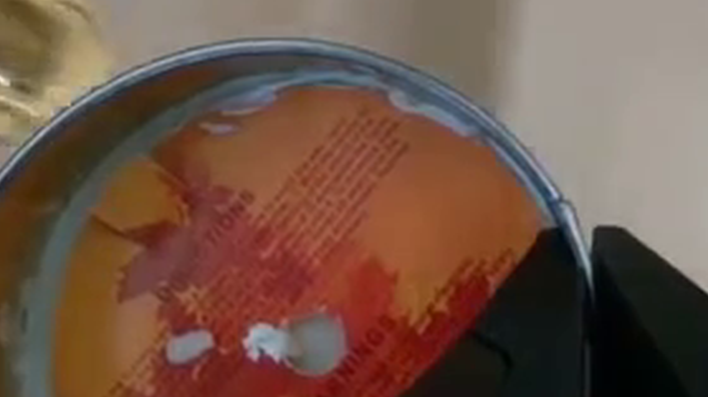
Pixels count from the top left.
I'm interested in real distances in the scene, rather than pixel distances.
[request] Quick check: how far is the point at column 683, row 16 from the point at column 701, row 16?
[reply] 0.8 centimeters.
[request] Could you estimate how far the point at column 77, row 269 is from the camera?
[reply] 13.2 centimeters.
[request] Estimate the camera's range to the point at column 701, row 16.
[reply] 26.4 centimeters.
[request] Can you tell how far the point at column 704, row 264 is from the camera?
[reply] 25.1 centimeters.
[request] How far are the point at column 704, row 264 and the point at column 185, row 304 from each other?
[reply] 18.4 centimeters.
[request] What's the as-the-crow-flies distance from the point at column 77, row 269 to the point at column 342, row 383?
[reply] 4.4 centimeters.
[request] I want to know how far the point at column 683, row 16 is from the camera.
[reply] 26.2 centimeters.
